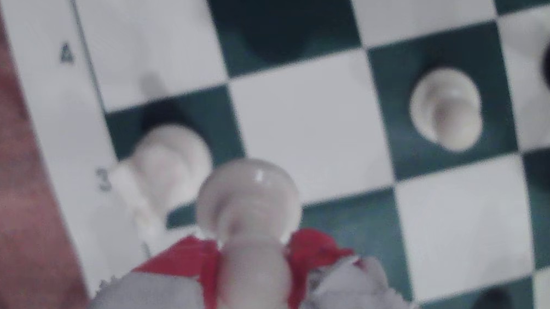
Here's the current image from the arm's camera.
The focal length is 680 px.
Q1. Between the white pawn at 249,227 and pixel 249,87, what's closest to the camera?
A1. The white pawn at 249,227.

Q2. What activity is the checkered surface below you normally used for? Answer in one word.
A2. Chess

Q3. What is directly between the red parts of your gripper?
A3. A pale, round-topped game piece

Q4. Distance between the white pawn at 249,227 and pixel 264,114 please
A4. 7.3cm.

Q5. Am I right that pixel 236,217 is closer to the camera than pixel 531,108, or not?
A5. Yes.

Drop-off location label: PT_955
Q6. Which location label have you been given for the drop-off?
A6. The drop-off location label is PT_955.

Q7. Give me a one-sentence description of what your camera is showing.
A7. A blurry view looks down on a green and white checkered board with pale game pieces on it, one of them between red and grey gripper fingers.

Q8. What depth does the camera see pixel 57,147 at?
A8. 19.2cm.

